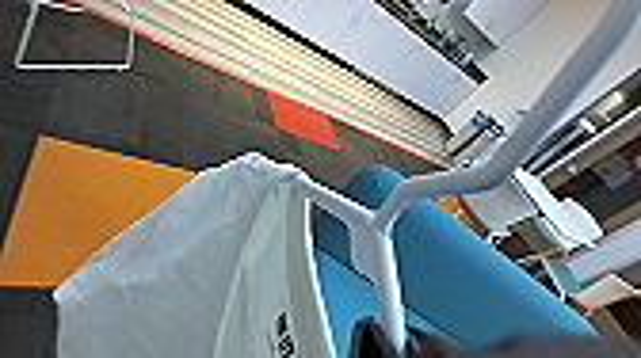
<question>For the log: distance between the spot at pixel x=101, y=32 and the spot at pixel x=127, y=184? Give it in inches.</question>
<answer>The distance is about 45.8in.</answer>
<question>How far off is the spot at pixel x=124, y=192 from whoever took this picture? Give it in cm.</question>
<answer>Somewhere near 155.6cm.</answer>
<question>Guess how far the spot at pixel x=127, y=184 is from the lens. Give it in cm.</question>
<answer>159.3cm.</answer>
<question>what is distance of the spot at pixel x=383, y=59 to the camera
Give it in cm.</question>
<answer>Roughly 405.2cm from the viewpoint.</answer>
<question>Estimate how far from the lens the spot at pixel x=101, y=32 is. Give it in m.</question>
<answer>Approximately 2.097m.</answer>
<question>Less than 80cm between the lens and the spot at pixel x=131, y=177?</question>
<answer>No</answer>
